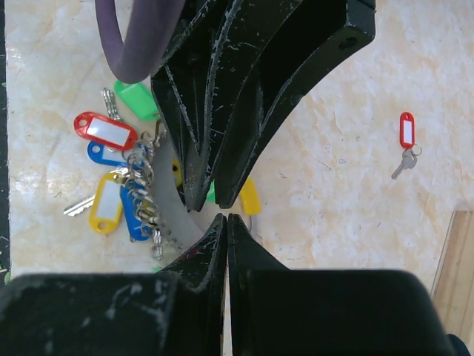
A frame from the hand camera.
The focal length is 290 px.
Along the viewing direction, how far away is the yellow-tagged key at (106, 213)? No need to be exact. 9 in
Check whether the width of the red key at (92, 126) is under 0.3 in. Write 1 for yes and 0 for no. 0
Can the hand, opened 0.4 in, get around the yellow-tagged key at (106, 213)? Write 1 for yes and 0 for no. 0
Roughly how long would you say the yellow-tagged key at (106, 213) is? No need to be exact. 2 in
